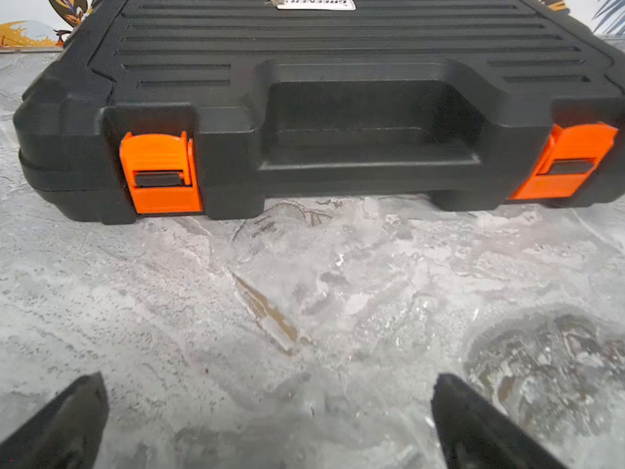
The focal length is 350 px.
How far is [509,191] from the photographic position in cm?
21.6

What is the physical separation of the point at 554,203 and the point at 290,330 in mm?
191

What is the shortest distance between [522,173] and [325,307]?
0.129 metres

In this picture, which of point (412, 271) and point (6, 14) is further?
point (6, 14)

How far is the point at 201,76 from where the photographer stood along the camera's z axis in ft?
0.547

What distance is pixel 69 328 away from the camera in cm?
16.1

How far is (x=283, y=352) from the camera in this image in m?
0.171

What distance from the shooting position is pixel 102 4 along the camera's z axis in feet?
0.694

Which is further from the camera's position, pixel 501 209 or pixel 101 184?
pixel 501 209

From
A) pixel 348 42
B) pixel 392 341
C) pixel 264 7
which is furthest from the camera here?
pixel 264 7

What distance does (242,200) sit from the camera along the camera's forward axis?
19.0 cm

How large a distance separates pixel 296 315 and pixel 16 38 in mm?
431

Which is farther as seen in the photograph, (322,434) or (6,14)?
(6,14)

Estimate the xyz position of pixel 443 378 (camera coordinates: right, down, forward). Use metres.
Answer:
(0.034, 0.036, 0.102)

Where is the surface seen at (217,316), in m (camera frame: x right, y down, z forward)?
(-0.049, 0.038, 0.176)

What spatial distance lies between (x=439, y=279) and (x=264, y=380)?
0.111 m

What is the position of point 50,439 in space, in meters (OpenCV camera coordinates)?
(-0.056, 0.041, 0.071)

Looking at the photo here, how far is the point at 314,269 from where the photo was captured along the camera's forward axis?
0.658 ft

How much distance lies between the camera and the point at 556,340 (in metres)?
0.196

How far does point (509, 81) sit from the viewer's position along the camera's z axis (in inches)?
7.66

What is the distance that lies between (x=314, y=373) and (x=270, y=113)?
0.413 ft

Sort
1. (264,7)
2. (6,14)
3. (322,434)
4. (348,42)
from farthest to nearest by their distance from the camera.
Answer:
1. (6,14)
2. (264,7)
3. (348,42)
4. (322,434)

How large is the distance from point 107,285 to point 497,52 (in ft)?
0.859
